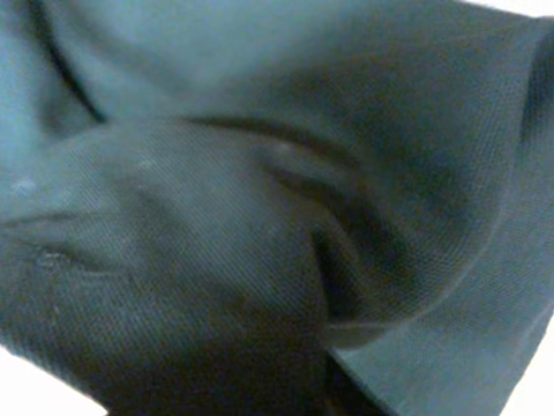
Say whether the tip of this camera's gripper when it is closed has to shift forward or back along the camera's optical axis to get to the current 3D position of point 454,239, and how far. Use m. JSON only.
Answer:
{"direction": "forward", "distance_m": 0.018}

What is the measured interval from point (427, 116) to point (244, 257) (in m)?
0.078

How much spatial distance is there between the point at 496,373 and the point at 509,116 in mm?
93

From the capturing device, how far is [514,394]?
0.153 m

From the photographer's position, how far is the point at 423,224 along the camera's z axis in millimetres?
113

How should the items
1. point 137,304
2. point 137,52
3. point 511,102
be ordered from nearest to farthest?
point 137,304
point 511,102
point 137,52

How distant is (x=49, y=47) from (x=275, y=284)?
132 millimetres

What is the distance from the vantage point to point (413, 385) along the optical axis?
5.61 inches

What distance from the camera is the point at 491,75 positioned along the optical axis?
0.118 m

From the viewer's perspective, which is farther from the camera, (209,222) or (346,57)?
(346,57)

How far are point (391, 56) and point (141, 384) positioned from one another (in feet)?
0.388

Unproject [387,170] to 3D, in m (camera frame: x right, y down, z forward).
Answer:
(0.034, -0.012, 0.120)

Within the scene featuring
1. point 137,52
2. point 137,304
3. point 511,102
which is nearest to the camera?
point 137,304

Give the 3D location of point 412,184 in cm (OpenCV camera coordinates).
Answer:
(4.1, -0.7, 11.8)

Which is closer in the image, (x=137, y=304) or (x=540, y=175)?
(x=137, y=304)

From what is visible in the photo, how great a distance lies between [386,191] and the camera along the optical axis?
0.117m

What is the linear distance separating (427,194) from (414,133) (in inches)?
0.78

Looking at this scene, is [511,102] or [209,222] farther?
[511,102]

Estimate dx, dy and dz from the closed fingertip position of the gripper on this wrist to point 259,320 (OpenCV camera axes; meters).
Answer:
(0.005, -0.013, -0.022)

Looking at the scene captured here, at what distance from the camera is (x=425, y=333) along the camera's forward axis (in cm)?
13.8

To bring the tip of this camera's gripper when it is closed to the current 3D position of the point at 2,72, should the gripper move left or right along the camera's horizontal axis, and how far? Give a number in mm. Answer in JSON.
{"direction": "left", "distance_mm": 97}

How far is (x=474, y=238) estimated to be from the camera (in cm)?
11.4

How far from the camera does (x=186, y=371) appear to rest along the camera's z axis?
0.069 meters

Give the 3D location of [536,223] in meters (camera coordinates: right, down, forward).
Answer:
(0.085, 0.005, 0.129)

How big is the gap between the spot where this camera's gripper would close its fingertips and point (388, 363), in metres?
0.071

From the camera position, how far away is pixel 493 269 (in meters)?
0.132

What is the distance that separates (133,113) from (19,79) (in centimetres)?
4.4
